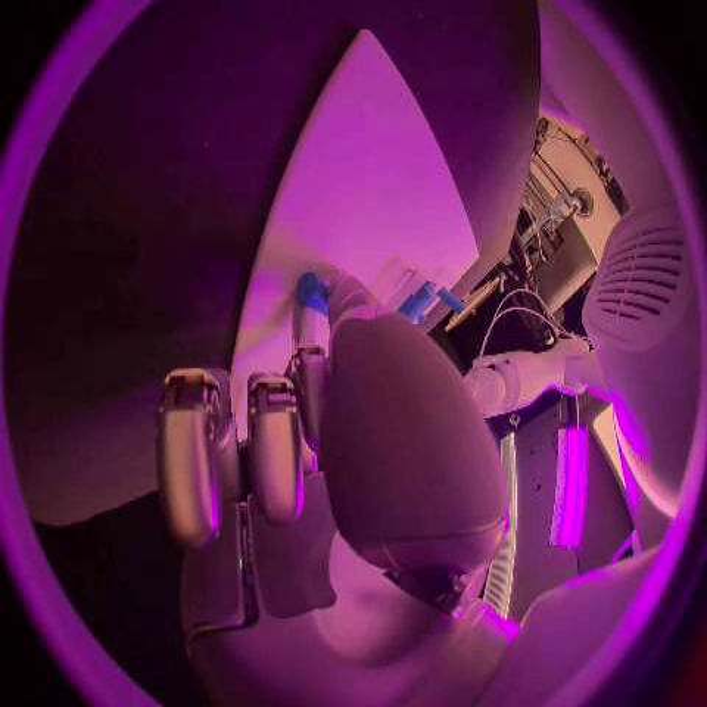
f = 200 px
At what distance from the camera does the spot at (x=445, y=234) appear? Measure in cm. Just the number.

17.2

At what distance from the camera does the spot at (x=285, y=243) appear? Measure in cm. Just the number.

8.4

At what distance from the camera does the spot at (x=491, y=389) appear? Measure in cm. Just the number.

35.0

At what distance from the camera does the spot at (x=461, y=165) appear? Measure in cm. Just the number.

10.5

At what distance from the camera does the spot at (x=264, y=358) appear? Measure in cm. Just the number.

14.9

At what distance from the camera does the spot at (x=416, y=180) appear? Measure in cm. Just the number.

9.7

